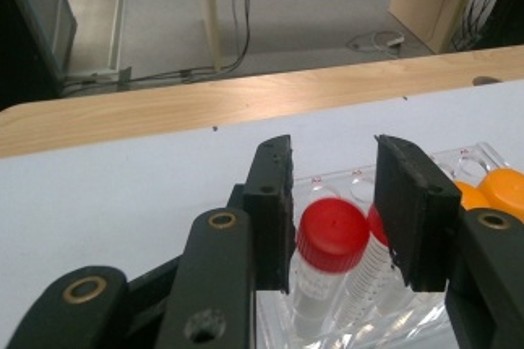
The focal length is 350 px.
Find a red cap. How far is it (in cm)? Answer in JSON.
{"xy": [333, 236], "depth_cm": 8.7}
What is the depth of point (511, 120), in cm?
36.3
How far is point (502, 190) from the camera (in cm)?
12.7
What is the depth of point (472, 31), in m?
1.70
